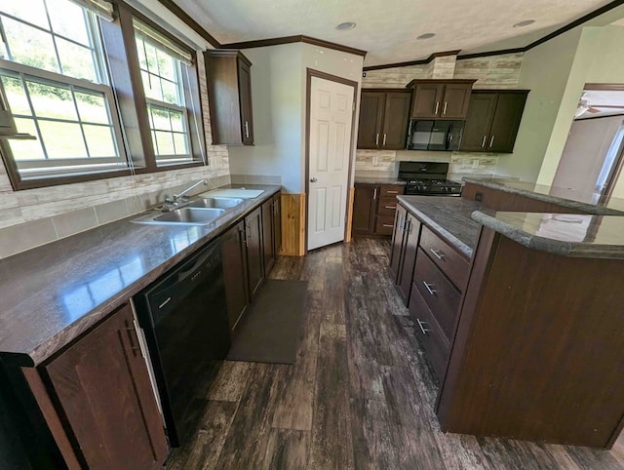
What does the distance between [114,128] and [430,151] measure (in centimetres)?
420

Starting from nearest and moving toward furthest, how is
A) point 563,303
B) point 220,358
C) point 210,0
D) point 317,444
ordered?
point 563,303
point 317,444
point 220,358
point 210,0

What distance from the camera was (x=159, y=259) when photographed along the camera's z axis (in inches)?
39.5

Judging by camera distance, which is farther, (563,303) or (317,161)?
(317,161)

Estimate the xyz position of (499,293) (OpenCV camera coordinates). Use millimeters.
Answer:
(778, 244, 1036)

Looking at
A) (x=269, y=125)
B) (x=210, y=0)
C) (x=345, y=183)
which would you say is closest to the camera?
(x=210, y=0)

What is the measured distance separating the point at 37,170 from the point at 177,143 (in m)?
1.25

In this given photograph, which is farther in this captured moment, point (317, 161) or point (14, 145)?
point (317, 161)

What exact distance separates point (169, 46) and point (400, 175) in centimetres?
353

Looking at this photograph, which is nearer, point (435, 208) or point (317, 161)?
point (435, 208)

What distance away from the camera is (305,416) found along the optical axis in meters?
1.36

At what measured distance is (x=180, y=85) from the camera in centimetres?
237

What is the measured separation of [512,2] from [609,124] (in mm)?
4482

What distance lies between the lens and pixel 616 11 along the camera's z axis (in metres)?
2.52

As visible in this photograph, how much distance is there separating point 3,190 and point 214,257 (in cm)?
88

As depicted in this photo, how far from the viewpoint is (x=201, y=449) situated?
121cm

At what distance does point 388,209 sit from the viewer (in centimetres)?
395

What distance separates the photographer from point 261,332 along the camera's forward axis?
1978mm

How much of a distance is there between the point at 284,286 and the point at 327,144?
1.87 m

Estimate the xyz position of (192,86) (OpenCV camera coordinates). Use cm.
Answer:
(-117, -146, 246)

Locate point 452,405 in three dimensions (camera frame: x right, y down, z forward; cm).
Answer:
(70, 85, 124)

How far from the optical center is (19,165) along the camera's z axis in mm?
1163

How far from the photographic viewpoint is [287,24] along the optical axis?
245 cm
